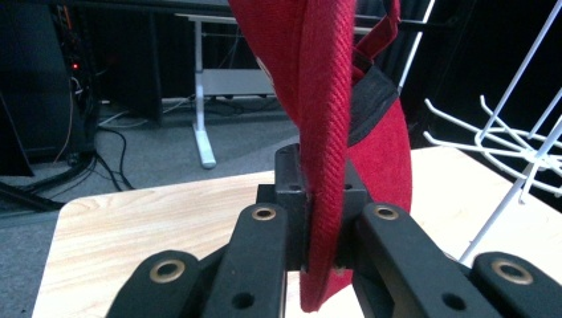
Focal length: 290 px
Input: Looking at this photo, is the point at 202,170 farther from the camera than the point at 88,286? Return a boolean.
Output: true
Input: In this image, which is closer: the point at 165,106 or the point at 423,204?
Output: the point at 423,204
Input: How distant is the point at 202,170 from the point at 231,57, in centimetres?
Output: 79.8 cm
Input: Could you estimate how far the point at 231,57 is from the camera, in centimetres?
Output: 184.1 cm
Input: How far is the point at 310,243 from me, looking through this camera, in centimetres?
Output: 8.4 cm
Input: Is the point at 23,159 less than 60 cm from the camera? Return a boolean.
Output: false
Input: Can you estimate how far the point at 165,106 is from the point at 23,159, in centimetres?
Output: 95.2 cm
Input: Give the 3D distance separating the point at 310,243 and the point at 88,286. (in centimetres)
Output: 33.1 cm
